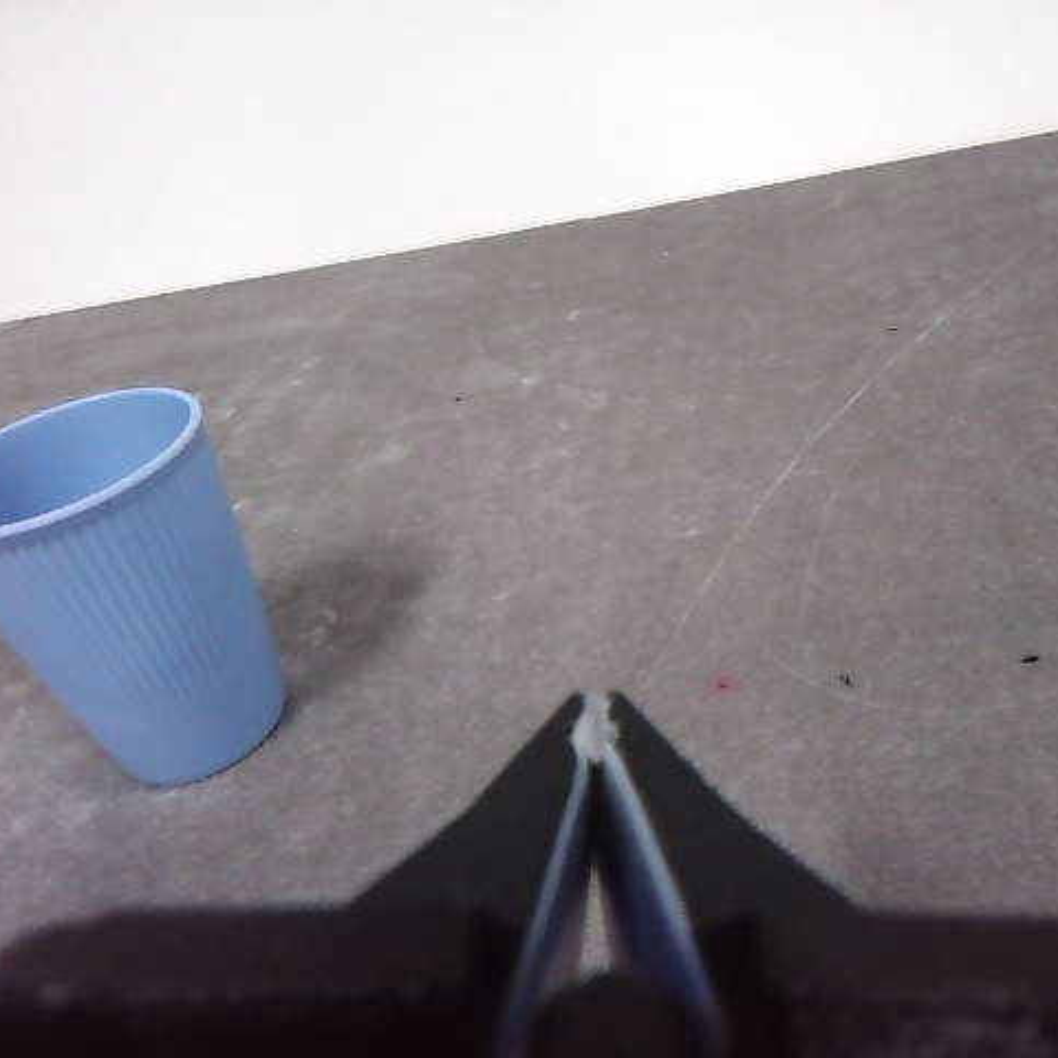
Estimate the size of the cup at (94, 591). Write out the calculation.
Actual span ≈ 12.0 cm
Edges: (38, 412), (156, 784)
Span in pixels = √((156 - 38)² + (784 - 412)²) = 390 px
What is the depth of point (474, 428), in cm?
48.1
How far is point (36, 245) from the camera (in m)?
0.775
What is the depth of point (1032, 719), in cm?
26.9
